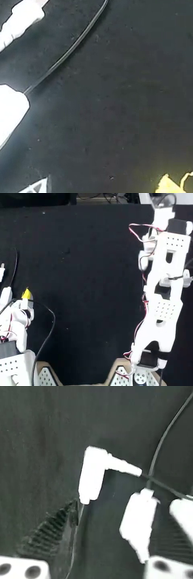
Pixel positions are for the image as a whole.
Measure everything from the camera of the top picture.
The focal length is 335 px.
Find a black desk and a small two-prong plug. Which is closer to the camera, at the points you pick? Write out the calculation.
Black desk: pixel (187, 79), depth ≈ 26.5 cm
Small two-prong plug: pixel (18, 21), depth ≈ 20.3 cm
Comparison: 20.3 < 26.5
Closer: small two-prong plug
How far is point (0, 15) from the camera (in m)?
0.220
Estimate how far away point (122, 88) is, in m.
0.233
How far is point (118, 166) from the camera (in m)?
0.208
